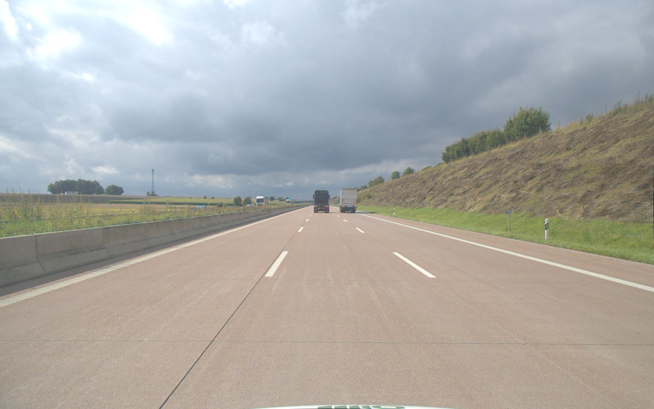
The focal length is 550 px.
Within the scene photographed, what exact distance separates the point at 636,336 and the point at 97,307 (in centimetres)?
720

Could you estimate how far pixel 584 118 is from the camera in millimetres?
55133

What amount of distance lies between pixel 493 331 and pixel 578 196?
97.9ft

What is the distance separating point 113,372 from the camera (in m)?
5.00

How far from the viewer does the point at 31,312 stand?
7609mm

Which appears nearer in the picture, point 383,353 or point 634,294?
point 383,353

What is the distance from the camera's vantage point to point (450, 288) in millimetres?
10031

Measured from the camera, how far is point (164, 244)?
1977 centimetres

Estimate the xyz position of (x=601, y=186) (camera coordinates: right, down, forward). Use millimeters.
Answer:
(15656, -805, 32003)

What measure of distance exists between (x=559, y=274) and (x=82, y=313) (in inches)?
381

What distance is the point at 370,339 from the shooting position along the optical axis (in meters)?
6.20

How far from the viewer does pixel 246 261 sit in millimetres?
14256

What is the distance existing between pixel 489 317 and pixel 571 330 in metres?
1.09

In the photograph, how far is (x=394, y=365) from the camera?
5182mm

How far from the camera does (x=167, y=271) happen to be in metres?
12.3

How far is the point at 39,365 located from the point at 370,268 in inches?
345

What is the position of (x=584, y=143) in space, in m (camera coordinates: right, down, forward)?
(21.09, -4.60, 46.12)

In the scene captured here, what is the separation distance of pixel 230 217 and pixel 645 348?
31.5 metres

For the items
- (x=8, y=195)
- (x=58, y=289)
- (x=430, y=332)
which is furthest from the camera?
(x=8, y=195)

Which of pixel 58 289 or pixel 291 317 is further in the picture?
pixel 58 289

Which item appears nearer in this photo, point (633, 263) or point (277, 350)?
point (277, 350)

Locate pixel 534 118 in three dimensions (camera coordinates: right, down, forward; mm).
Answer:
(28530, -11137, 77408)

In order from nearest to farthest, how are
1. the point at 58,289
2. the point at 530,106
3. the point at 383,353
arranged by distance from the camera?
the point at 383,353 < the point at 58,289 < the point at 530,106
